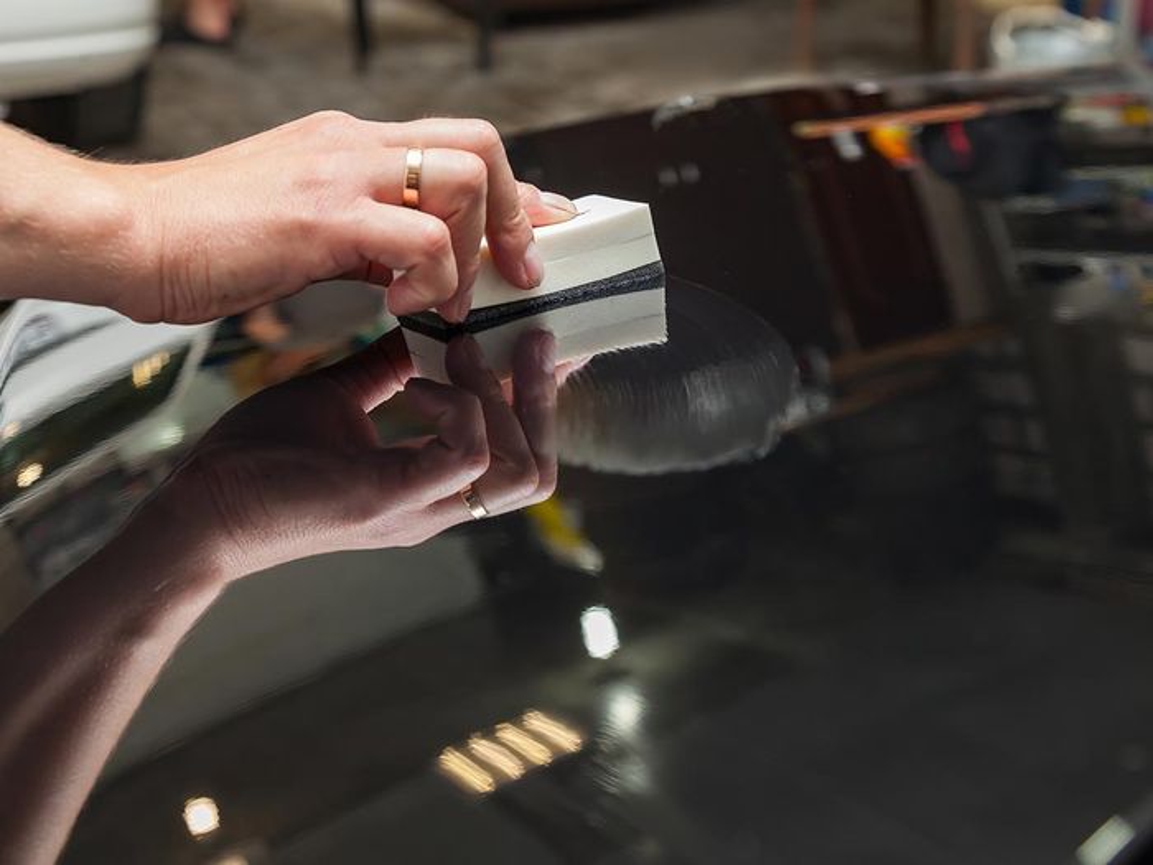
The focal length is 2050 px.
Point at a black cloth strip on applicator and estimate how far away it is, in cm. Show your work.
Pixel: (537, 305)
Opposite edges: (406, 328), (662, 275)
Size in the image = sqrt((662 - 406)**2 + (328 - 275)**2) = 261 px
True size ~ 8.0 cm
Depth = focal length * true size / size in the image = 2050 * 8.0 / 261 = 62.8 cm
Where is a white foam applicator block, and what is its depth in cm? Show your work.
Pixel: (569, 294)
Opposite edges: (410, 353), (658, 254)
Size in the image = sqrt((658 - 410)**2 + (353 - 254)**2) = 267 px
True size ~ 8.2 cm
Depth = focal length * true size / size in the image = 2050 * 8.2 / 267 = 63.0 cm
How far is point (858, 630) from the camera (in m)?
0.438
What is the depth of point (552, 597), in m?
0.459
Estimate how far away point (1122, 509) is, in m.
0.483
